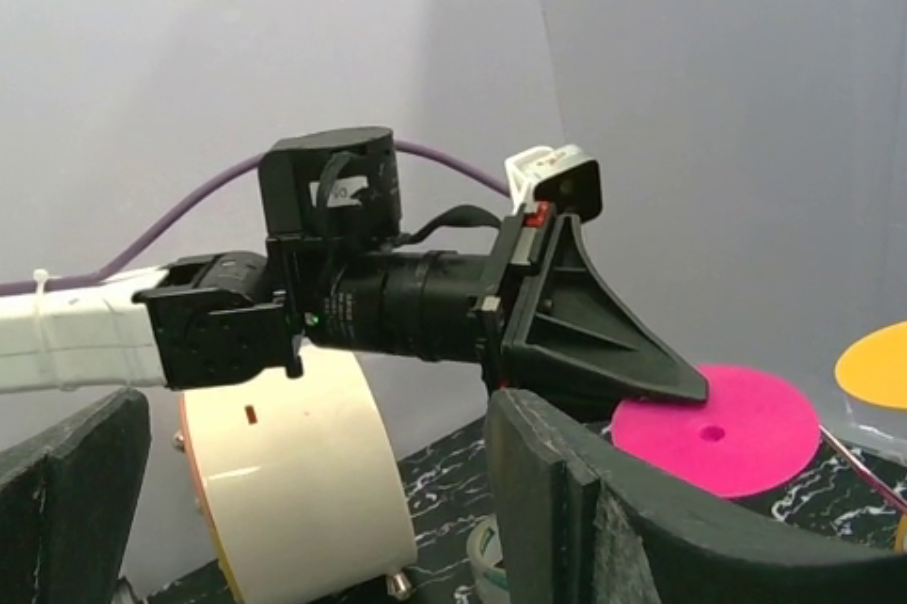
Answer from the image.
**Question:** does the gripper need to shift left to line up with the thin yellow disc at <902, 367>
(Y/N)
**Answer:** N

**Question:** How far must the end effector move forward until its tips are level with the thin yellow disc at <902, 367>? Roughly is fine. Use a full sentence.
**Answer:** Depth-wise, along the approach, the thin yellow disc at <902, 367> lies in front of the fingers by 10 cm.

